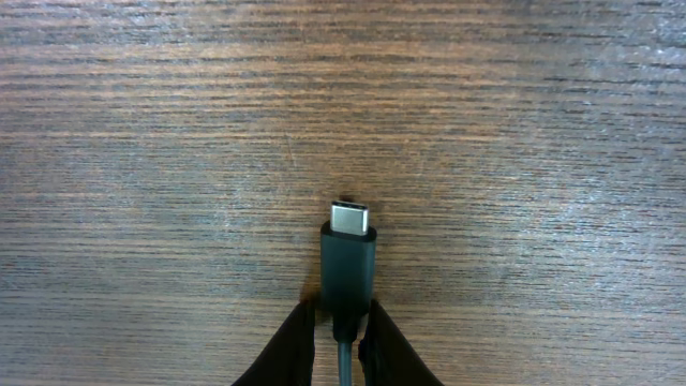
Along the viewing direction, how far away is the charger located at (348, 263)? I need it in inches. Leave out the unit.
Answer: 3.1
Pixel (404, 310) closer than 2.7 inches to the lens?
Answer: No
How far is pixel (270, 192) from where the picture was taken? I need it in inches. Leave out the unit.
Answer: 3.0
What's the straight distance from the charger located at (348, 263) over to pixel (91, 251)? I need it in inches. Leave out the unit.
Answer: 2.6
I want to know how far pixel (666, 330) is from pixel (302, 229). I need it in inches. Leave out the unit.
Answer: 4.0
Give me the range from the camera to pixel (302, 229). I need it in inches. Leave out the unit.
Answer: 3.2
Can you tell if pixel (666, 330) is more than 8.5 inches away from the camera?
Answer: No
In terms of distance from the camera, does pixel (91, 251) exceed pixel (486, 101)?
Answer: Yes
